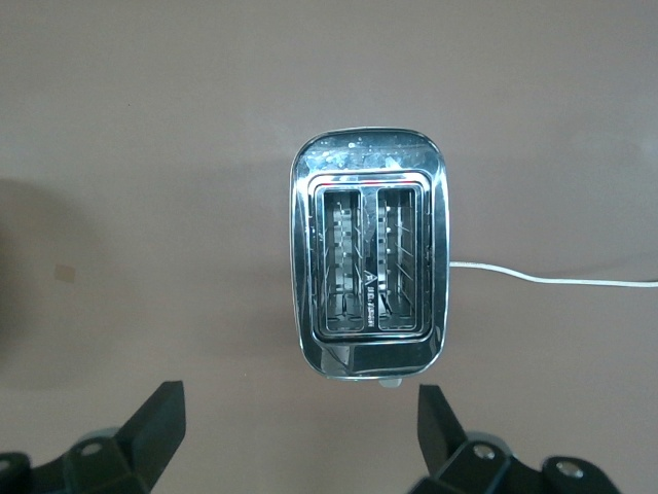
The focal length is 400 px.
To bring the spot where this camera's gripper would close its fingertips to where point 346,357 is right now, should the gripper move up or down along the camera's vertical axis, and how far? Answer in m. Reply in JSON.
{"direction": "down", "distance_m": 0.050}

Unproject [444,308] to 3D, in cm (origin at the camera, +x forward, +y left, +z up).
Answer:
(39.8, -11.3, -6.0)

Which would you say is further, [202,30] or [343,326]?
[202,30]

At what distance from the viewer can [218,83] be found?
0.546 meters

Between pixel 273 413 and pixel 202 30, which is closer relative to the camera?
pixel 202 30

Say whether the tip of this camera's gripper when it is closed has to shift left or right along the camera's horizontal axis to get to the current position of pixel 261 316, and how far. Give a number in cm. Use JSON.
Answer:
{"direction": "left", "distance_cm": 9.2}

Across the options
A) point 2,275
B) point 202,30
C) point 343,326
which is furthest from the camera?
point 2,275

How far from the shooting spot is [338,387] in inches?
23.49

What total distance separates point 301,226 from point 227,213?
21.8cm

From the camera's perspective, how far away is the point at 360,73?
54.2cm

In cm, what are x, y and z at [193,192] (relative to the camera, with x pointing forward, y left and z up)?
(56.4, 19.6, 7.9)

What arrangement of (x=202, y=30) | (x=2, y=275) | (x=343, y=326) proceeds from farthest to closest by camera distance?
(x=2, y=275), (x=202, y=30), (x=343, y=326)

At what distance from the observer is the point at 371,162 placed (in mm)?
376

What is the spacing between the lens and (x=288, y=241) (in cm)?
57.1

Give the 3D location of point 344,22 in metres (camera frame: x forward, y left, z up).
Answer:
(0.535, -0.018, 0.307)

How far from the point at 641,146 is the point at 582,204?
110mm

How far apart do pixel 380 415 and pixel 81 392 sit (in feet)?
1.495

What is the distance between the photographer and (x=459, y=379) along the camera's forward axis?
59.4 centimetres

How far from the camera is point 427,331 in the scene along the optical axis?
15.77 inches

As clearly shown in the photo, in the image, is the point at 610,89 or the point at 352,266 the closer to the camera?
the point at 352,266

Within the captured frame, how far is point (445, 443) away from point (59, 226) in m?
0.630

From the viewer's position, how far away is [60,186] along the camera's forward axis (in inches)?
22.19

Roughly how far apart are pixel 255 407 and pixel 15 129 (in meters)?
0.527

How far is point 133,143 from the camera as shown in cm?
55.7

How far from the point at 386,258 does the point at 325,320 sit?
8.6cm

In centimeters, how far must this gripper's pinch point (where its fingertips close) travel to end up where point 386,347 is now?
24.6

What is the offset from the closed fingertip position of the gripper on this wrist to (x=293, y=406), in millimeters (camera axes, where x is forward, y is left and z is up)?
(437, 47, -178)
